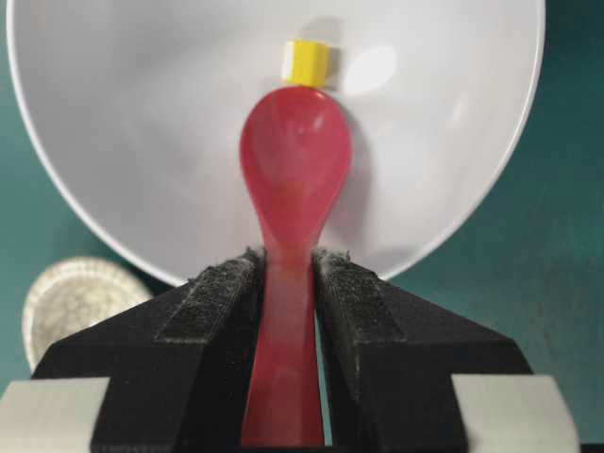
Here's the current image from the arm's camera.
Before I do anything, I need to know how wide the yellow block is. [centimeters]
~1.7 centimetres
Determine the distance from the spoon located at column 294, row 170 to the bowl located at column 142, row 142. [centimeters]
~5.6 centimetres
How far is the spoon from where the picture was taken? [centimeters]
~20.6 centimetres
